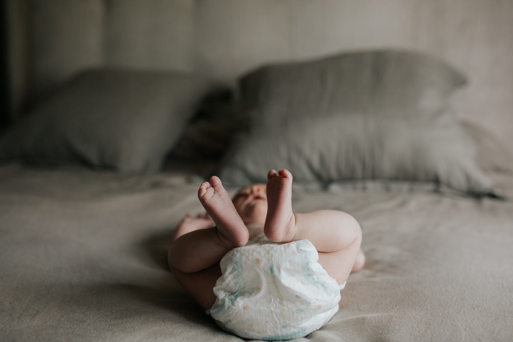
(1) How far does the gray pillow at pixel (355, 123) lie from the point of view of this shot? I need it in metres. Just the number.
Solution: 1.35
(2) quick check: the point at (94, 268) or the point at (85, 158) closer to cam?
Solution: point at (94, 268)
(3) What depth does the camera see the point at (128, 92) at? I need it in metres. Just the number.
Solution: 1.71
(4) How far back from the lens is the point at (123, 135)? I need it in metres. Just the number.
Solution: 1.60
